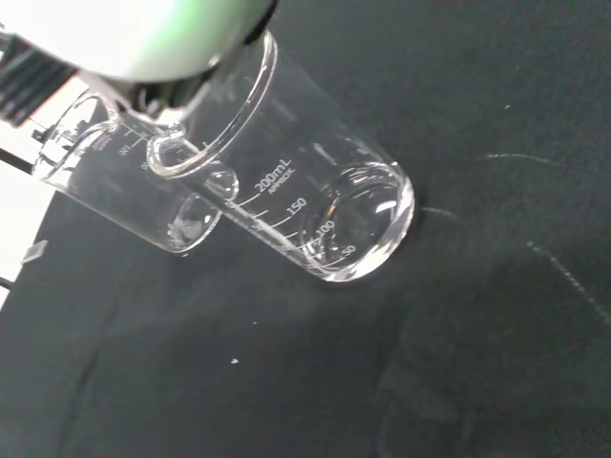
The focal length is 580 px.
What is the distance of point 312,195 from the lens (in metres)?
0.223

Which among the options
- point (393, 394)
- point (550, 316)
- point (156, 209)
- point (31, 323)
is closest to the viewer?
point (550, 316)

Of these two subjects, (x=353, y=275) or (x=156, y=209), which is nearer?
(x=353, y=275)

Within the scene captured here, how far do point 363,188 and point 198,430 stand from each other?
0.464 ft

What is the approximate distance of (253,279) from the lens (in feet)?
1.017

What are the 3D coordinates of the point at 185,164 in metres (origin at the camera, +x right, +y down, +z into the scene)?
(-0.042, -0.023, 0.202)

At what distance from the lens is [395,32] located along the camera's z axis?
13.26 inches

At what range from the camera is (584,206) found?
0.659 feet

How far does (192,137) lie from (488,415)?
0.522ft

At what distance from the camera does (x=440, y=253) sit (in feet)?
0.763

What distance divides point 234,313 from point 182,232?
100 mm

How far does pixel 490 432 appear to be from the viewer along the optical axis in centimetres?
18.3

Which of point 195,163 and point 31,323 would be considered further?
point 31,323

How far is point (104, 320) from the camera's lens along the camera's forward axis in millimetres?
404

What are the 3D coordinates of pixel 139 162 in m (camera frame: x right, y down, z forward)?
(-0.102, -0.041, 0.355)

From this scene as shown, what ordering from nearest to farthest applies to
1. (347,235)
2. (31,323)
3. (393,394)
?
(393,394), (347,235), (31,323)

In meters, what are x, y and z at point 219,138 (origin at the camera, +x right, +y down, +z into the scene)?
(-0.029, -0.031, 0.194)

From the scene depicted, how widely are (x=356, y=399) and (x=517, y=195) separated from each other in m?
0.099

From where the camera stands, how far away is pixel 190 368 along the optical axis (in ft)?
1.009

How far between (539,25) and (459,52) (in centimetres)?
4.0

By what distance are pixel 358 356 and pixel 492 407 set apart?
0.061 metres

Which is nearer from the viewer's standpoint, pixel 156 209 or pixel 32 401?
pixel 156 209

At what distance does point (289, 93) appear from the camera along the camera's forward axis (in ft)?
0.680
